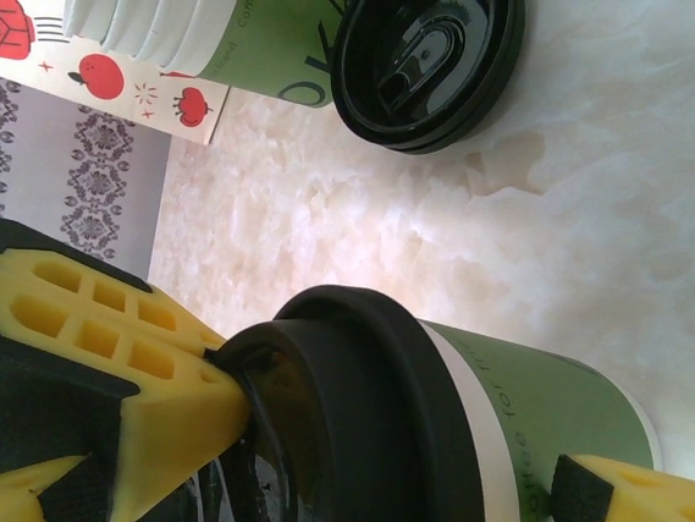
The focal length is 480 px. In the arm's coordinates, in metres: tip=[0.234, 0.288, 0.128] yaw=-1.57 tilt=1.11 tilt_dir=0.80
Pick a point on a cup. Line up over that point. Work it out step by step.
Cup: at (522, 416)
Where the gripper would land: (329, 480)
Gap right in the picture ~ 0.020 m
Gap up in the picture ~ 0.012 m
Picture right, in the arm's axes = (cos(yaw), sin(yaw)) = (cos(-1.57), sin(-1.57)) = (0.001, -1.000)
Picture up, in the arm's axes = (-sin(yaw), cos(yaw)) = (1.000, 0.001)
Move = gap right * picture right + gap up * picture up = 0.020 * (0.001, -1.000) + 0.012 * (1.000, 0.001) = (0.012, -0.020) m
New position = tip + move = (0.234, 0.288) + (0.012, -0.020) = (0.246, 0.268) m
Distance to move = sqrt(0.012**2 + (-0.020)**2) = 0.023 m
Lined up already (within 0.02 m)? 0.023 >= 0.02, so no
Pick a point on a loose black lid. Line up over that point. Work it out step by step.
Loose black lid: at (424, 67)
Where the gripper would land: (329, 480)
Gap right in the picture ~ -0.051 m, ignoring height (the point only appears right of the landing spot because of the viewpoint)
Gap up in the picture ~ 0.167 m
Picture right, in the arm's axes = (cos(yaw), sin(yaw)) = (cos(-1.57), sin(-1.57)) = (0.001, -1.000)
Picture up, in the arm's axes = (-sin(yaw), cos(yaw)) = (1.000, 0.001)
Move = gap right * picture right + gap up * picture up = -0.051 * (0.001, -1.000) + 0.167 * (1.000, 0.001) = (0.167, 0.051) m
New position = tip + move = (0.234, 0.288) + (0.167, 0.051) = (0.401, 0.339) m
Distance to move = sqrt(0.167**2 + 0.051**2) = 0.175 m
Lined up already (within 0.02 m)? 0.175 >= 0.02, so no
